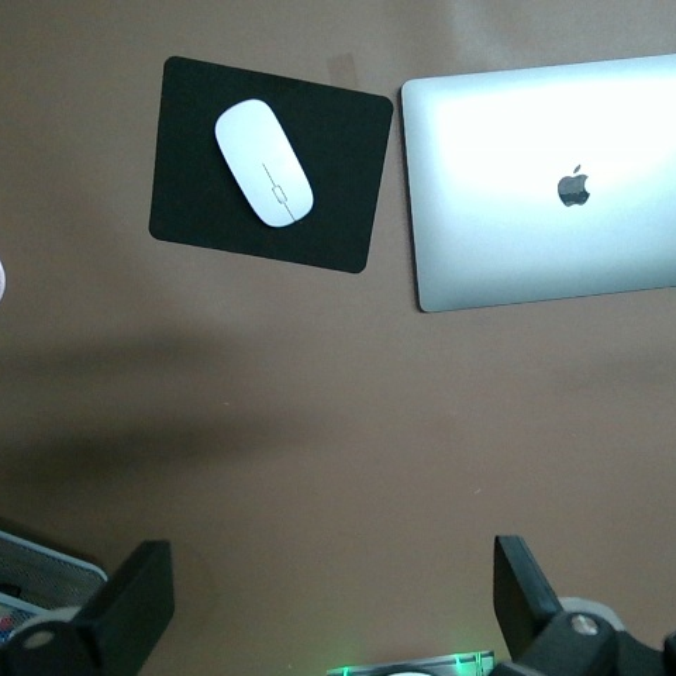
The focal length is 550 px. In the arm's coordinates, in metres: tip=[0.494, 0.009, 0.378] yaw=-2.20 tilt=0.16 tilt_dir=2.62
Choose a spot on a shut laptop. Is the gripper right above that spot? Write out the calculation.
Shut laptop: at (571, 183)
Where the gripper would land: (353, 312)
Gap right in the image ≈ 0.205 m
Gap up in the image ≈ 0.119 m
Image right, in the arm's axes = (cos(yaw), sin(yaw)) = (cos(-2.20), sin(-2.20)) = (-0.589, -0.808)
Image up, in the arm's axes = (-sin(yaw), cos(yaw)) = (0.808, -0.589)
Move = gap right · image right + gap up · image up = 0.205 · (-0.589, -0.808) + 0.119 · (0.808, -0.589) = (-0.025, -0.236) m
New position = tip + move = (0.494, 0.009) + (-0.025, -0.236) = (0.469, -0.227) m
Distance to move = √((-0.025)² + (-0.236)²) = 0.237 m
Lined up (within 0.02 m)? 0.237 ≥ 0.02, so no
